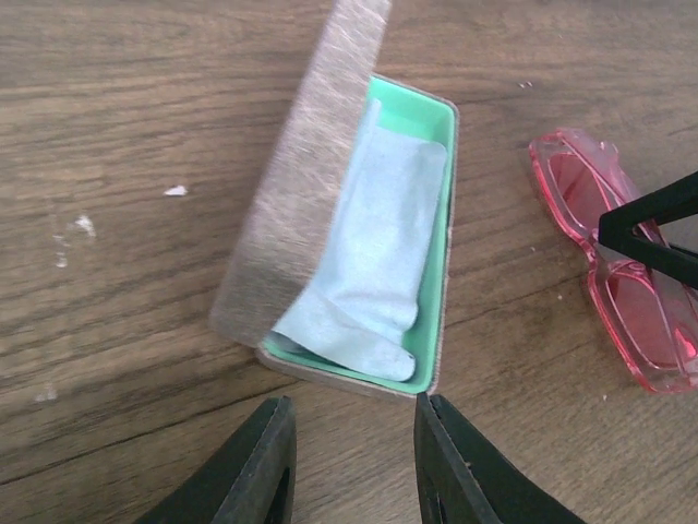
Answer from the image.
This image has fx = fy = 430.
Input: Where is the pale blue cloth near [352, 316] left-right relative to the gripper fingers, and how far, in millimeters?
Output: left by 1
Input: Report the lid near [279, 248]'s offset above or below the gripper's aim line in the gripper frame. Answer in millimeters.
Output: up by 38
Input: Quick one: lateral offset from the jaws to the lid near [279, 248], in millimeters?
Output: left by 16
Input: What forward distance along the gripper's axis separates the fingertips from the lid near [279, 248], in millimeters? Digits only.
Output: 9
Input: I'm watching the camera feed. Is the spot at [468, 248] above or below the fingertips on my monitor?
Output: above
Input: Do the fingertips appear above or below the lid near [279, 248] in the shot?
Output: below
